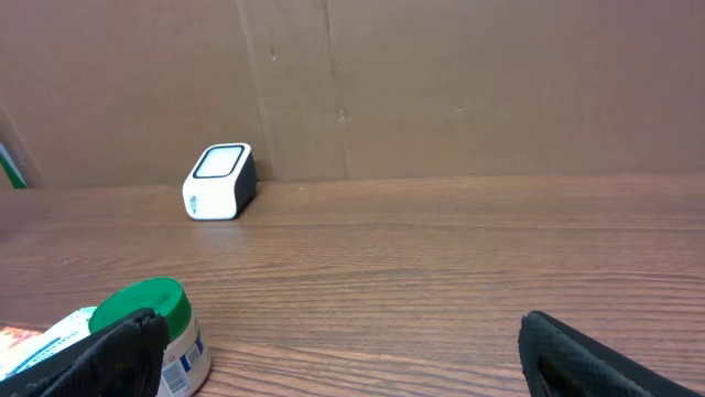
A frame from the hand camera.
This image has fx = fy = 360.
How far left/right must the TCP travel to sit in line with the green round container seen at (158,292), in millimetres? 150 mm to the left, approximately.
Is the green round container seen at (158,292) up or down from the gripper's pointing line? It's down.
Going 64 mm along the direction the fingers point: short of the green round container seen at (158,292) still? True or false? true
